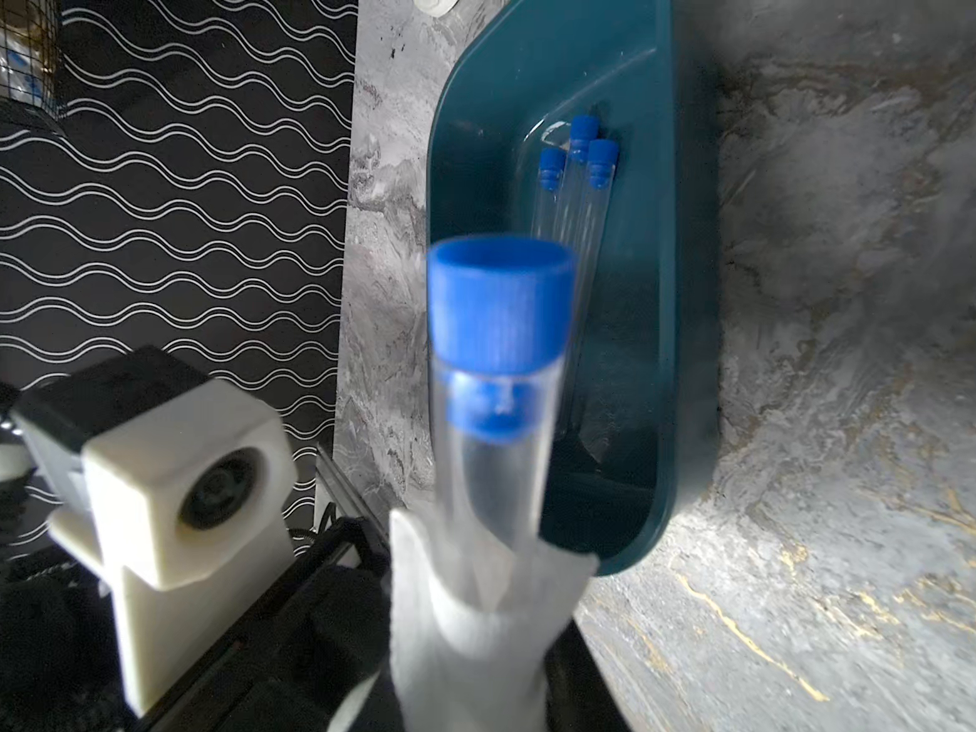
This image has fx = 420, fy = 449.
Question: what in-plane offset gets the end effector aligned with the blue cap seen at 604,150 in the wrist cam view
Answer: It needs 5.5 cm to the right and 8.5 cm up.

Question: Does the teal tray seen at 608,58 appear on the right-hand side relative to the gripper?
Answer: yes

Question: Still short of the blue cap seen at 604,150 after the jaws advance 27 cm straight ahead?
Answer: no

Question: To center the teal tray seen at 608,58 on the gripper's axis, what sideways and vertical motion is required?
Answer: To center the teal tray seen at 608,58 on the tool axis, the gripper moves 5.7 cm to the right and 12.5 cm up.

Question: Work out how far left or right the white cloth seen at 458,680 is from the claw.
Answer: Looks like 0.7 cm to the left.

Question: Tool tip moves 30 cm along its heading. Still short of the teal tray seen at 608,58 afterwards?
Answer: no

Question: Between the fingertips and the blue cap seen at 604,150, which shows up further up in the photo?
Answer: The blue cap seen at 604,150 is further up in the photo.

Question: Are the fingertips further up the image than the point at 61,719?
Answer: Yes.

